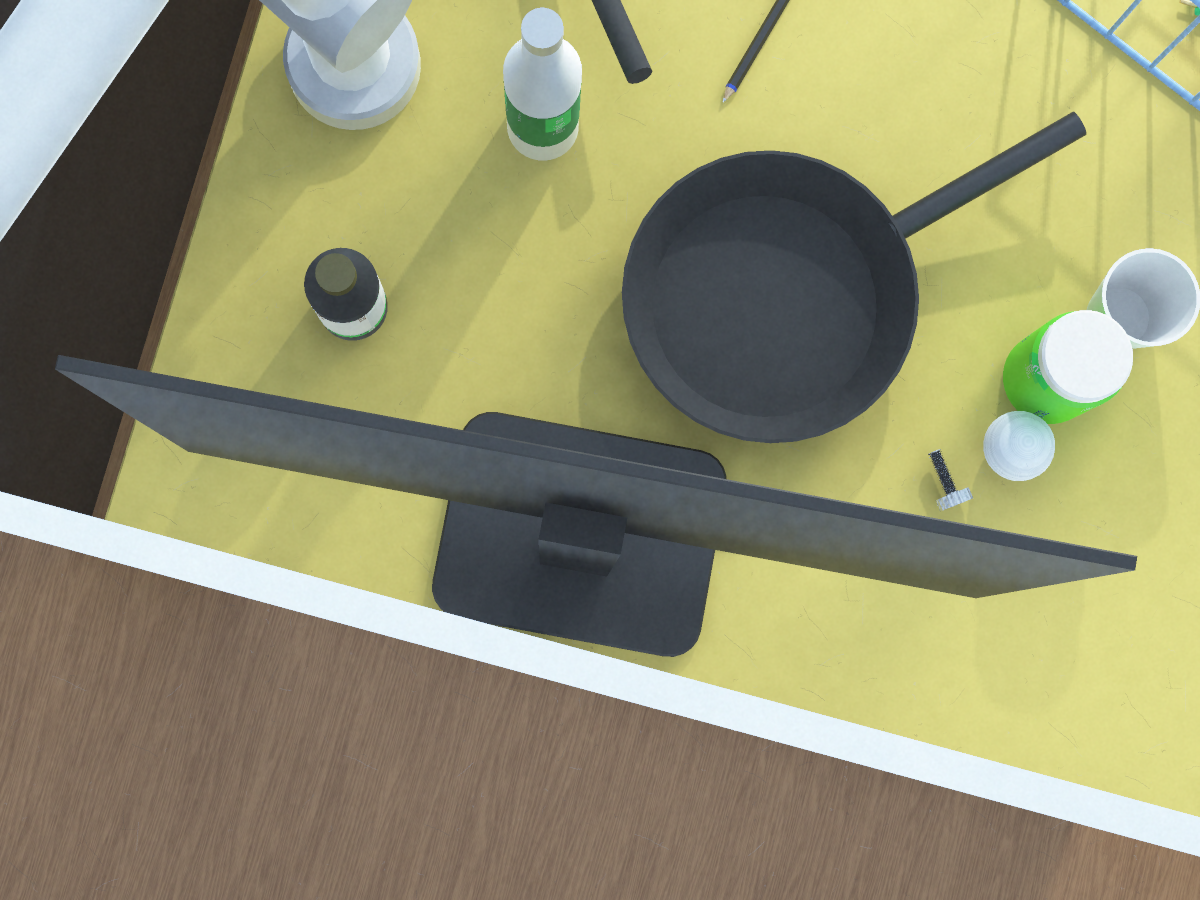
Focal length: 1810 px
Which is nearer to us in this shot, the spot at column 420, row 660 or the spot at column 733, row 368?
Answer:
The spot at column 733, row 368, it seems.
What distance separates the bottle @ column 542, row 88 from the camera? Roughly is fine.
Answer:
4 ft.
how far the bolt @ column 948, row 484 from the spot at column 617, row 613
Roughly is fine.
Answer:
About 1 ft, straight-line.
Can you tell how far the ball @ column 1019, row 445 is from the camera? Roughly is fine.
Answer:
5 ft from the camera.
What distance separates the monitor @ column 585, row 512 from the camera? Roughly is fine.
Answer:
4 ft, roughly.
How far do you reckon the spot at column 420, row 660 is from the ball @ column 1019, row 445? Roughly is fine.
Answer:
Close to 3 ft.
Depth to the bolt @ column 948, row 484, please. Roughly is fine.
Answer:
Roughly 5 ft from the viewpoint.
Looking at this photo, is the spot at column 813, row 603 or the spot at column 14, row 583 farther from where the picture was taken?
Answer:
The farther one is the spot at column 14, row 583.
